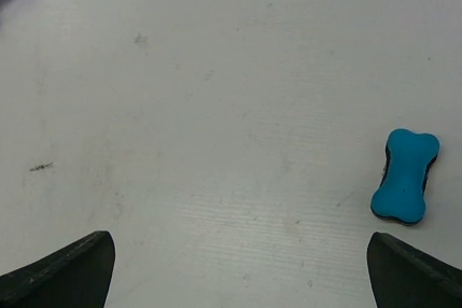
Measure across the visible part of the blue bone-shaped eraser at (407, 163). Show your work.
True size ≈ 6.8 cm
Edge pixels: (395, 218), (415, 133)
Size in the image = √((415 − 395)² + (218 − 133)²) = 87 px
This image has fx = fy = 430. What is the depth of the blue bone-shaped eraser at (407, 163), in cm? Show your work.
Distance from the camera = focal length × true size ÷ size in the image = 430 × 6.8 ÷ 87 = 33.6 cm
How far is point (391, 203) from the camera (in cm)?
31.5
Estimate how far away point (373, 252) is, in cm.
14.3
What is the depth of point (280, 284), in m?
0.34
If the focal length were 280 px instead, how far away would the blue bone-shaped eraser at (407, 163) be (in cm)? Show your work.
Distance from the camera = focal length × true size ÷ size in the image = 280 × 6.8 ÷ 87 = 21.9 cm
